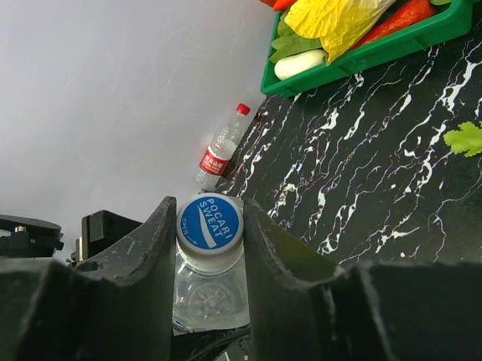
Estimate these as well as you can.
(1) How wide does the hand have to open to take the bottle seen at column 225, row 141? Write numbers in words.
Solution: six centimetres
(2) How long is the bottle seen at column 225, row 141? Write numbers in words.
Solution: twenty-four centimetres
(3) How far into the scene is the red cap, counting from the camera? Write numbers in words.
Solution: seventy-nine centimetres
